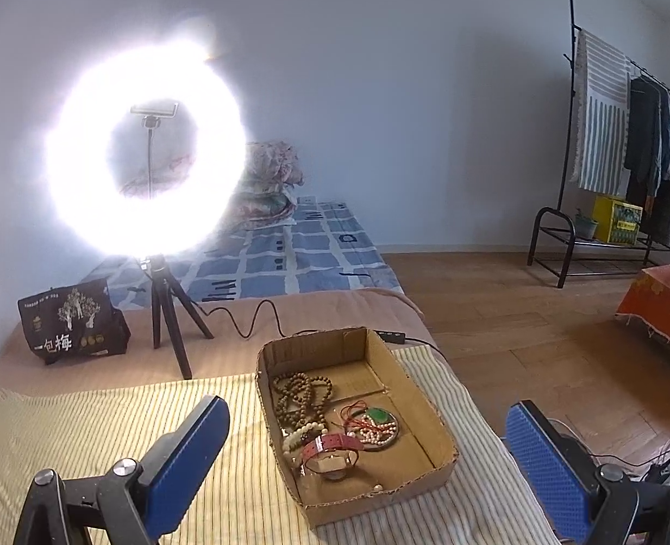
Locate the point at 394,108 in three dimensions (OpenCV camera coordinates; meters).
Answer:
(0.293, -0.868, 1.597)

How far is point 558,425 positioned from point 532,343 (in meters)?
0.419

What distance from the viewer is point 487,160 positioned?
5.731ft

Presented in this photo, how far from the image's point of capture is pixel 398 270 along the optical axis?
1.699 meters

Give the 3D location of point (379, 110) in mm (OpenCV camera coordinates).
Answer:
(213, -847, 1596)

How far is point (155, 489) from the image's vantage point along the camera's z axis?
60 mm

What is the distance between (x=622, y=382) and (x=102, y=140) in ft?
4.978

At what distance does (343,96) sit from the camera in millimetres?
1549

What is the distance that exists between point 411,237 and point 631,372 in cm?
136.9

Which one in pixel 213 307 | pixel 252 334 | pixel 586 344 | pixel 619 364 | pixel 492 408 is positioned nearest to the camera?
pixel 252 334

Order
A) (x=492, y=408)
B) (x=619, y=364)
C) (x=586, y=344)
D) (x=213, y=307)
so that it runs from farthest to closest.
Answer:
1. (x=586, y=344)
2. (x=619, y=364)
3. (x=492, y=408)
4. (x=213, y=307)

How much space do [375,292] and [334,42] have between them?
1.400 m

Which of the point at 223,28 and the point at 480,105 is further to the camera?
the point at 480,105

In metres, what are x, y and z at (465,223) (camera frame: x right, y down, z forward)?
(0.780, -0.303, 1.897)

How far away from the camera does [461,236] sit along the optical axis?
192.7cm

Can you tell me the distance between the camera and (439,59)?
1.490 metres

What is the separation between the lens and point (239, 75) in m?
1.434

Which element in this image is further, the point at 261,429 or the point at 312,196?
the point at 312,196

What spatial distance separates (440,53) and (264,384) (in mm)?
1828

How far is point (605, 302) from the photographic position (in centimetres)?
132.6

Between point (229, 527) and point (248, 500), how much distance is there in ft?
0.132

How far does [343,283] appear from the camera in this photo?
81.0 centimetres

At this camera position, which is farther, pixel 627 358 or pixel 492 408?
pixel 627 358
